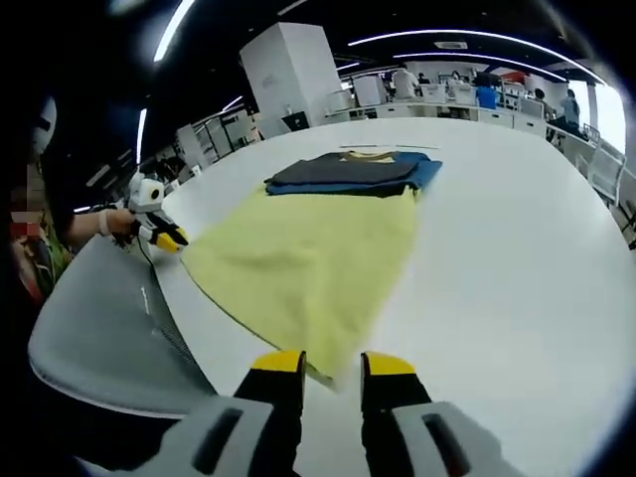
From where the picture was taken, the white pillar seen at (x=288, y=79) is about 2.14 m away.
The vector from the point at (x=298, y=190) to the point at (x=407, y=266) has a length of 0.25 m.
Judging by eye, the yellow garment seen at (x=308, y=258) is 0.22 m from the camera.
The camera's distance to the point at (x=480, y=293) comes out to 0.13 m.
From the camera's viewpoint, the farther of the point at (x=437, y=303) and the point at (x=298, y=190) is the point at (x=298, y=190).
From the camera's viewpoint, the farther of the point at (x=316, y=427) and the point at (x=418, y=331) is the point at (x=418, y=331).
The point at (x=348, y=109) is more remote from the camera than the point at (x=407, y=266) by 1.98 m.
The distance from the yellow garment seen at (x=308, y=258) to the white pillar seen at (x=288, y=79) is 3.14 m.
